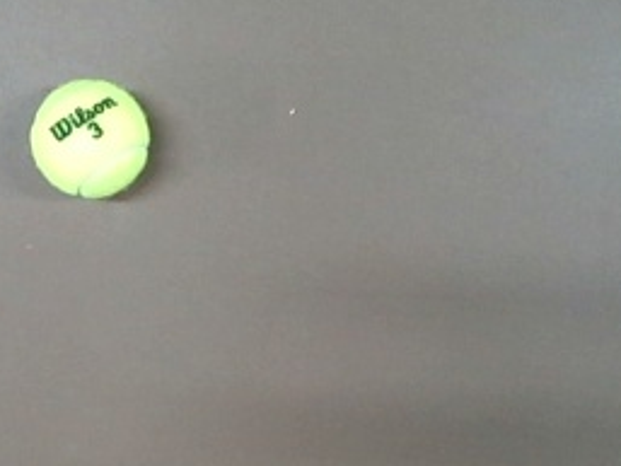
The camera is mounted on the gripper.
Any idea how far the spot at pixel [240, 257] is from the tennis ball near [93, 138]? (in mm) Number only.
127
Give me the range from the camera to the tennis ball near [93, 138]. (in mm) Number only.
516
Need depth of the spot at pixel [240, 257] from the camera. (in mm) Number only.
591
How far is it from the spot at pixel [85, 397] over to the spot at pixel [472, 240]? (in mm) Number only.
264
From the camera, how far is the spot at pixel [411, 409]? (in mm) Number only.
612
